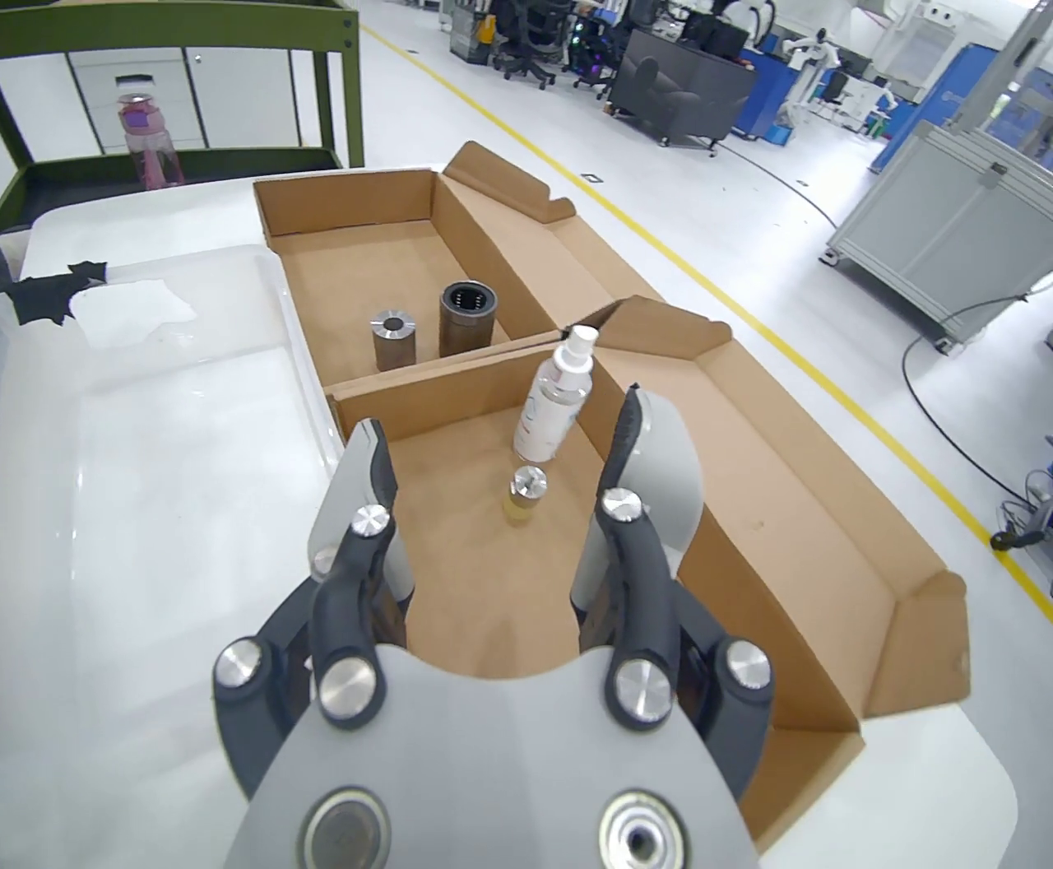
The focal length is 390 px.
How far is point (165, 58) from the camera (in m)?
1.263
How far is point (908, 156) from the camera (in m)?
1.923
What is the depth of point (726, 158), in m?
3.395
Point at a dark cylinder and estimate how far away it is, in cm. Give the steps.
Position in the image: (466, 303)
Opposite edges: (439, 318), (494, 318)
Apparent span = 494 − 439 = 55 px
True span ≈ 4.8 cm
Depth = focal length × true span ÷ apparent span = 390 × 4.8 ÷ 55 = 34.0 cm
